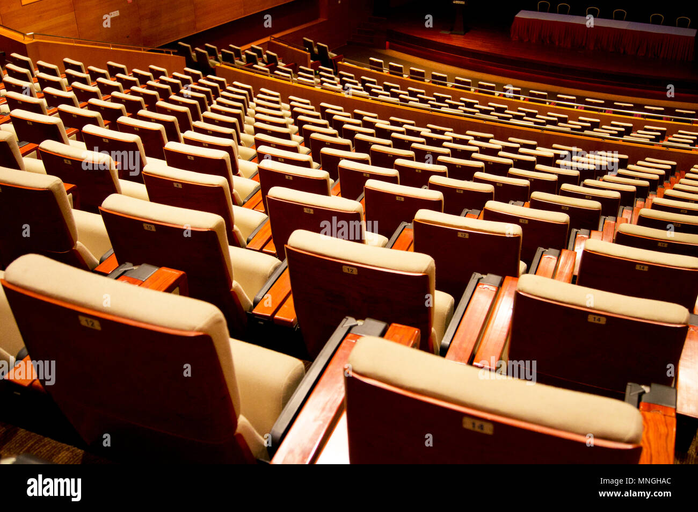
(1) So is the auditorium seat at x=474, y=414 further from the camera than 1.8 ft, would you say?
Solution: yes
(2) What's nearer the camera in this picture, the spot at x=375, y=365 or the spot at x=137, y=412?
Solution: the spot at x=375, y=365
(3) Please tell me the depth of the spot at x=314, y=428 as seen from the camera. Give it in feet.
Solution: about 5.0 ft
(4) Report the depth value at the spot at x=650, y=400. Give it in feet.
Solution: about 5.5 ft
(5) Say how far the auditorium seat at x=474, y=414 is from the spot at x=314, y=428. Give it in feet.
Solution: about 1.4 ft
